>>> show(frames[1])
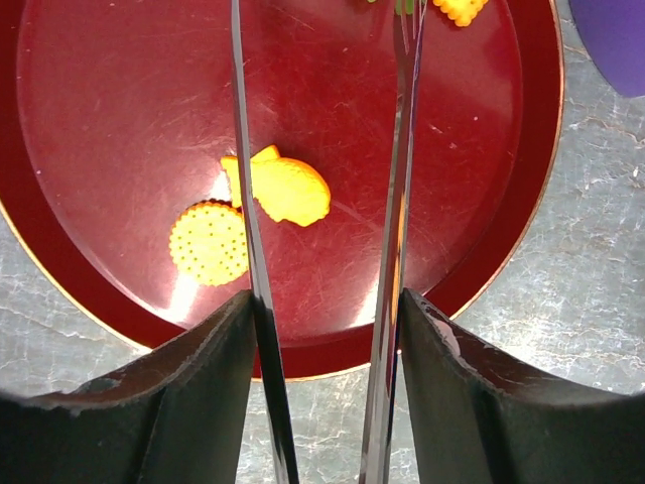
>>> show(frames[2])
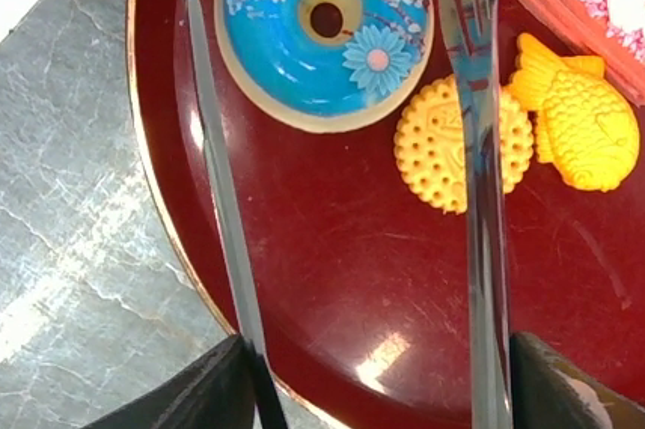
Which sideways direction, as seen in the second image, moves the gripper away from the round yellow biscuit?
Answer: left
